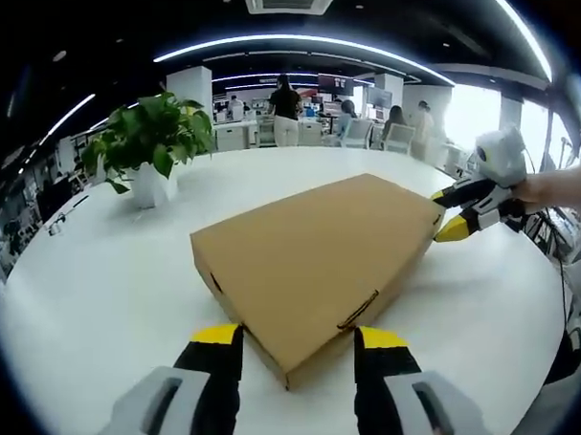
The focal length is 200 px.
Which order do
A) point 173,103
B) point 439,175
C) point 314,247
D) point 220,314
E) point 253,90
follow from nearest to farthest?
point 314,247, point 220,314, point 173,103, point 439,175, point 253,90

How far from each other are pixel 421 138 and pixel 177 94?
18.342 feet

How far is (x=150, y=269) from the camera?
0.26m

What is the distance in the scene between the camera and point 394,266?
0.451 feet

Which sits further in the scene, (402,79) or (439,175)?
(402,79)

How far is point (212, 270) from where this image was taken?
0.14 metres

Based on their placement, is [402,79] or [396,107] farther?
[402,79]

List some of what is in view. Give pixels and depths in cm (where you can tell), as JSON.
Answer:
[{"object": "box", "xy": [319, 263], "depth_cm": 14.1}, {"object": "white desk", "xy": [99, 301]}]

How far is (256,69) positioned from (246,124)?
3735mm

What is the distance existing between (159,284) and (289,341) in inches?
9.50

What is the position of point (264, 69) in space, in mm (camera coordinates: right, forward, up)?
(-832, 4903, 4550)

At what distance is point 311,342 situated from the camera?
0.296 ft

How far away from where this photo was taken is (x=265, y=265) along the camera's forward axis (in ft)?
0.46

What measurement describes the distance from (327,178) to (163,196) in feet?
1.53

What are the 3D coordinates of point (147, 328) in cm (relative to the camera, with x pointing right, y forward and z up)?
(-17.8, 17.3, -13.0)

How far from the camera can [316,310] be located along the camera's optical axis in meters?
0.11

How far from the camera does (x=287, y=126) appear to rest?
2.54 metres

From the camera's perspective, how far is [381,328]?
18.1 centimetres
